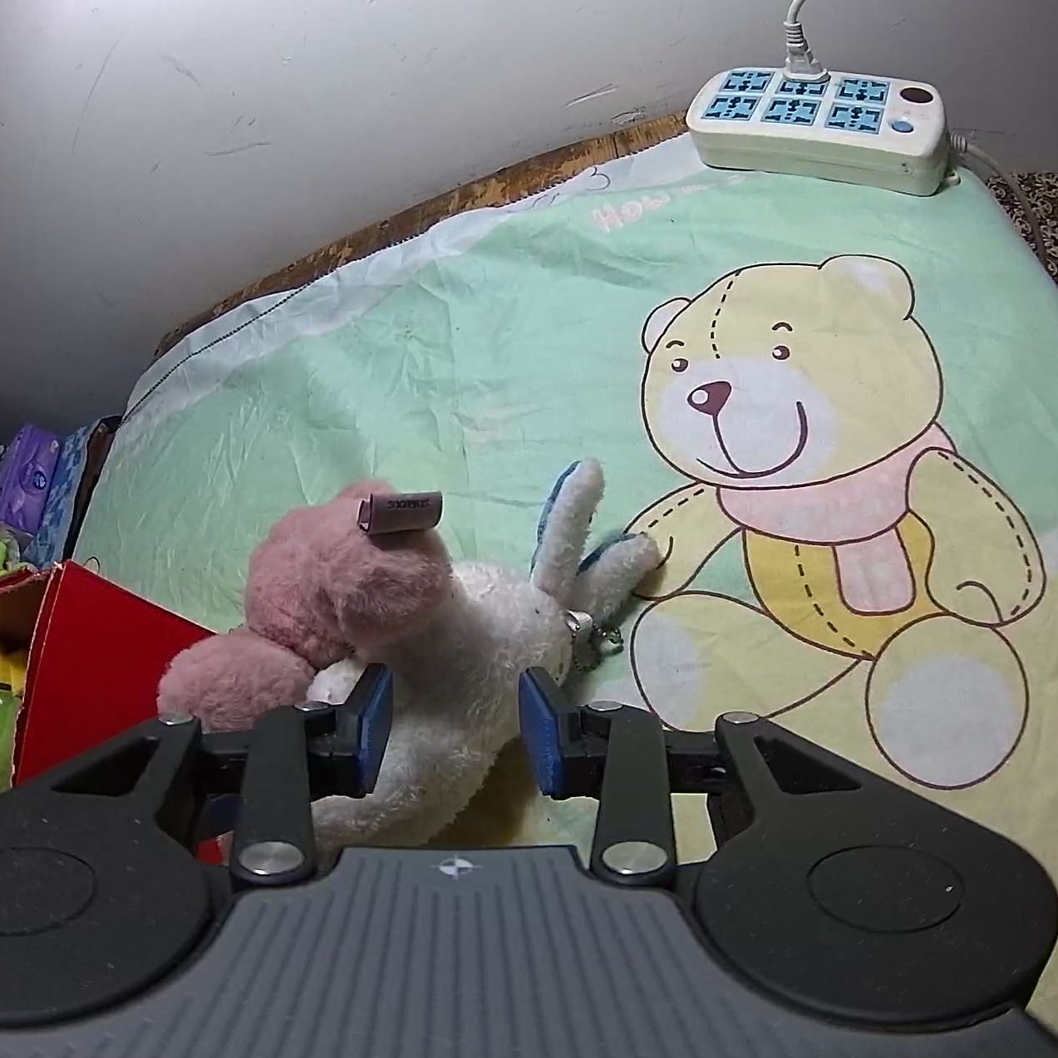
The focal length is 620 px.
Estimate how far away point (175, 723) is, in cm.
8.8
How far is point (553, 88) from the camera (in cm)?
39.0
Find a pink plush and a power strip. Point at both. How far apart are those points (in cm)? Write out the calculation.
Pink plush: pixel (327, 588), depth ≈ 16.0 cm
Power strip: pixel (849, 127), depth ≈ 24.8 cm
Gap in the image plane ≈ 35.6 cm
Depth gap = 24.8 − 16.0 = 8.8 cm
Total distance = √(gap in the image plane² + depth gap²) = √(35.6² + 8.8²) = 36.7 cm
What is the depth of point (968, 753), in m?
0.149
